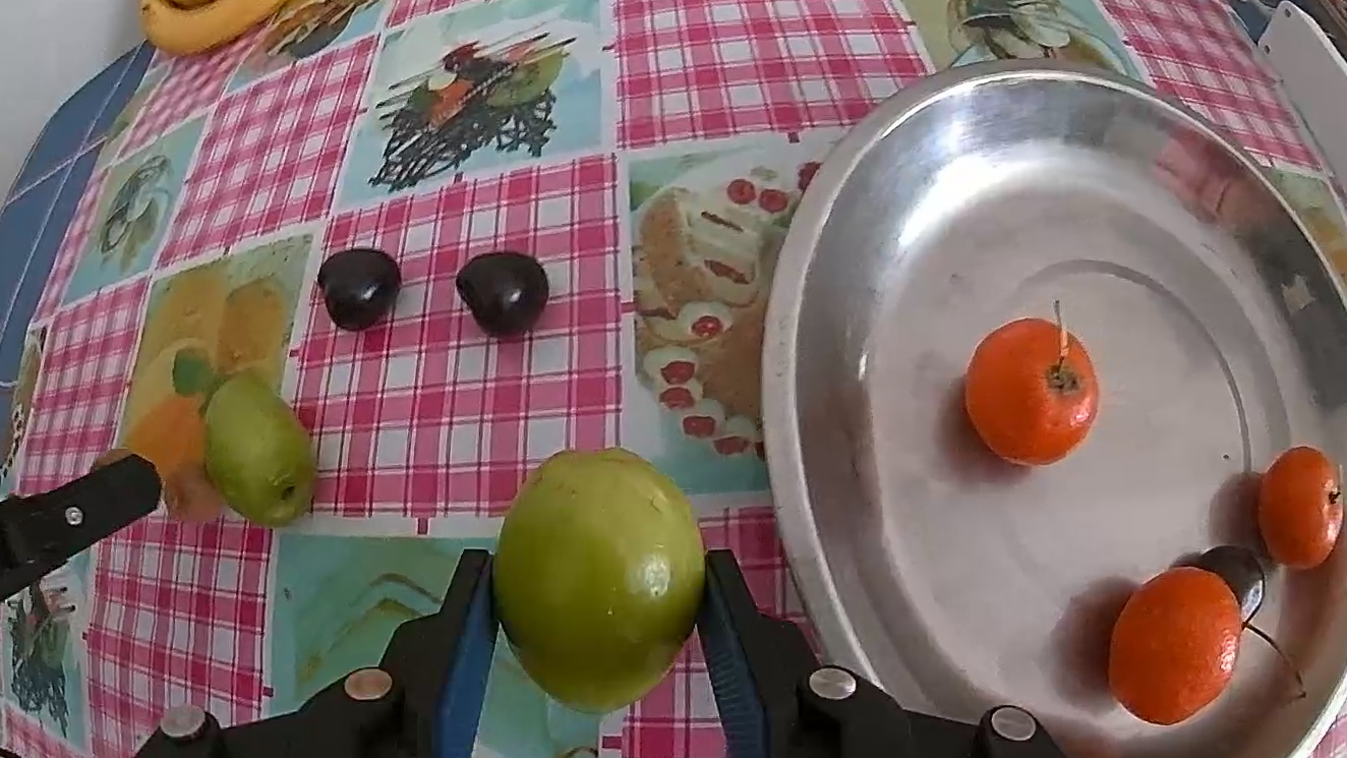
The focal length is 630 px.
> Width of the round green fruit please. Answer in a sentence.
The real-world width of the round green fruit is close to 3.8 cm.
> Identify whichever of the round green fruit and the round silver metal tray lies farther from the camera. Answer in a sentence.
Of the two, the round green fruit and the round silver metal tray, the farther is the round silver metal tray.
